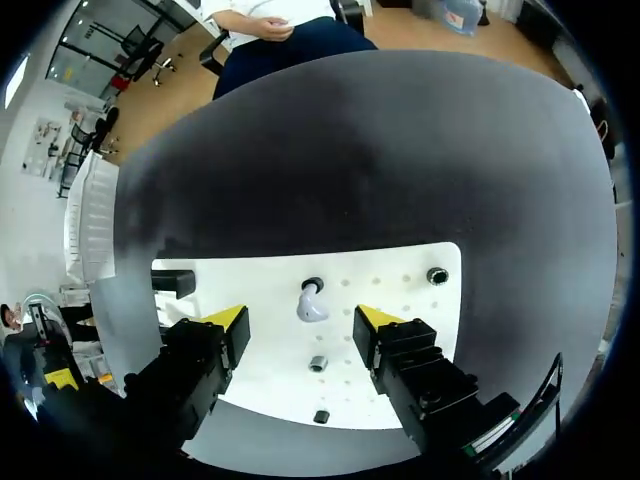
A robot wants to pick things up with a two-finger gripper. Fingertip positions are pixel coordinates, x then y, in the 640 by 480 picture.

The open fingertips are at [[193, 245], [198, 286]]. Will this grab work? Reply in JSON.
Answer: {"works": false, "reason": "finger_hits_object"}

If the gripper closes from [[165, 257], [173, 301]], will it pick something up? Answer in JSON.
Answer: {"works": false, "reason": "misses"}

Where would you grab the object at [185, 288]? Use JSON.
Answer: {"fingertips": [[188, 256], [198, 306]]}

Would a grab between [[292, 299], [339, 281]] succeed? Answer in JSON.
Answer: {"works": true}

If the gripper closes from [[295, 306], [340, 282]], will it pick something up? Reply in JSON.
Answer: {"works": true}

